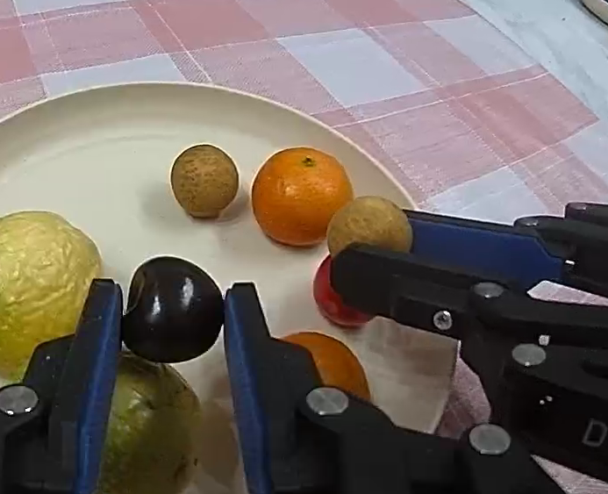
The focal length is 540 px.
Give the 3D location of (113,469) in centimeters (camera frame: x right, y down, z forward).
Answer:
(-4.0, 5.2, 11.0)

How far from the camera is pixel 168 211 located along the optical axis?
21.0 cm

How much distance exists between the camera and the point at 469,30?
1.354 ft

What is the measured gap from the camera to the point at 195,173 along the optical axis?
0.197 metres

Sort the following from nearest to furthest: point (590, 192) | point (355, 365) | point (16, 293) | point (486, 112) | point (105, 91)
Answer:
point (16, 293)
point (355, 365)
point (105, 91)
point (590, 192)
point (486, 112)

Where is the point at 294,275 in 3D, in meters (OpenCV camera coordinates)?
(-0.004, 0.011, 0.210)

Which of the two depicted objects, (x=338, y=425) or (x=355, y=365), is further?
(x=355, y=365)

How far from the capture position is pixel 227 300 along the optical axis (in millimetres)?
118

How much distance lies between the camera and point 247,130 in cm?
23.6

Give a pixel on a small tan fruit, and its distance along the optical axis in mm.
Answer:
(368,226), 157 mm

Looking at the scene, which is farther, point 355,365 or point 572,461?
point 355,365

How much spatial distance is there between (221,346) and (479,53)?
31.8 cm

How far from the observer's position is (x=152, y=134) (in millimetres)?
228

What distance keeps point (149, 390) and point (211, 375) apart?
0.183ft

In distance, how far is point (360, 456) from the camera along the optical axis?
7.5 centimetres

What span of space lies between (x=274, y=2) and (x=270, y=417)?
34.1 centimetres

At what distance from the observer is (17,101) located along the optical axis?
0.767 feet

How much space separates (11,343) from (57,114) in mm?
115

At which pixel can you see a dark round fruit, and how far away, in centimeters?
(172,320), 11.5 centimeters
